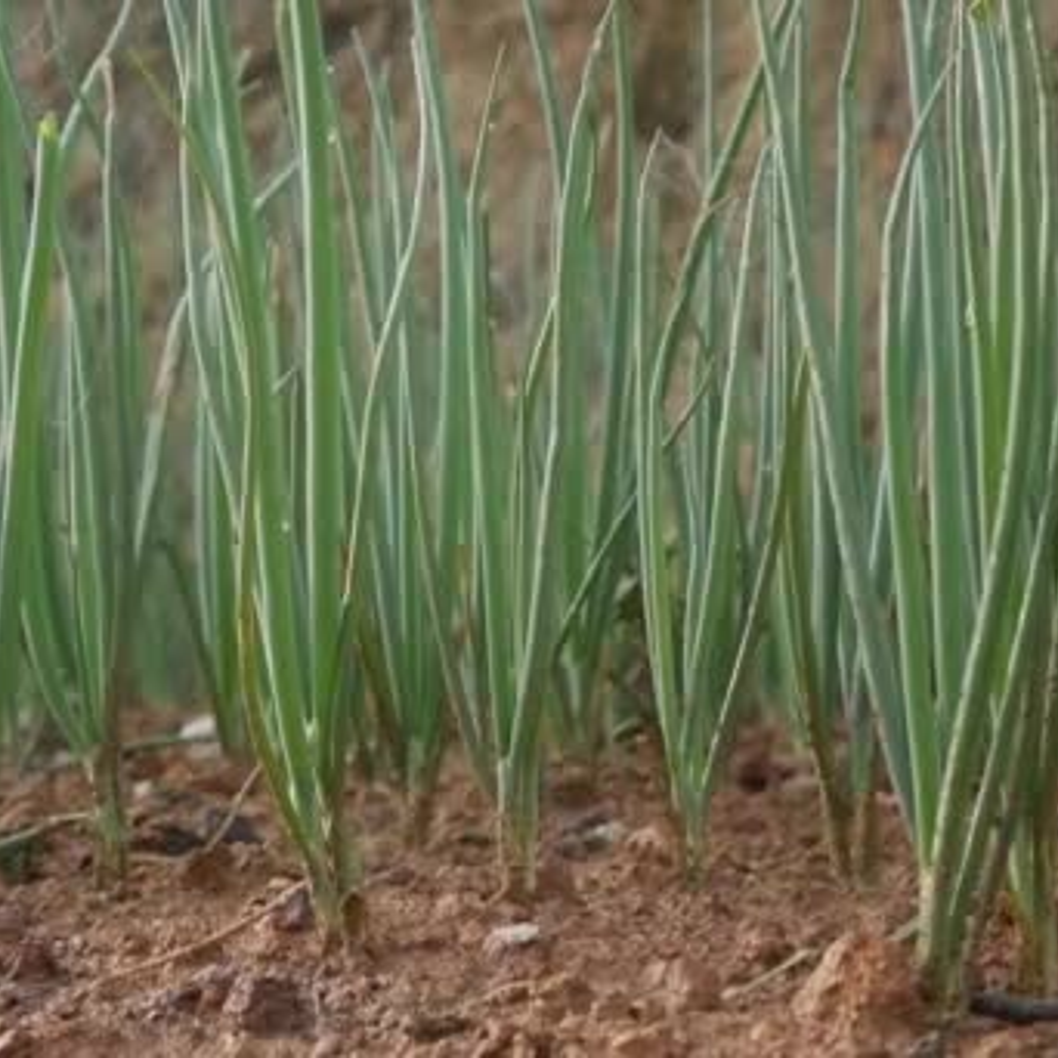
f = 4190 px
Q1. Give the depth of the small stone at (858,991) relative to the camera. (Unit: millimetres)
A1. about 1313mm

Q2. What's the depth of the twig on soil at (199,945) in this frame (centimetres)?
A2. about 152.6cm

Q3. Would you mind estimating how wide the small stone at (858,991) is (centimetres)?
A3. about 3.8cm

